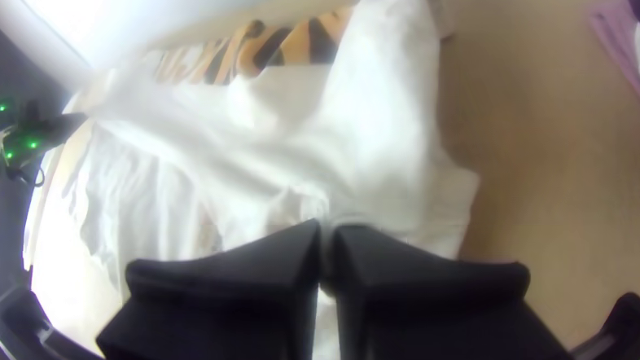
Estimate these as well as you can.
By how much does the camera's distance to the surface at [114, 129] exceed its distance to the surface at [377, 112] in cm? 19.6
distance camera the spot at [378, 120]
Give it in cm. 13.1
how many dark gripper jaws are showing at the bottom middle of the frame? There are two dark gripper jaws.
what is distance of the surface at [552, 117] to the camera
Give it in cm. 14.9
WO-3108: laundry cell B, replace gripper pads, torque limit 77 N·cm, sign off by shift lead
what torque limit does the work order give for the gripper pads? 77 N·cm
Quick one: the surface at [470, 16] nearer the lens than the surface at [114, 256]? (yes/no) yes
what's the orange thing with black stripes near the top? It looks like a piece of tiger-striped fabric.
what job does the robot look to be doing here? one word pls Folding
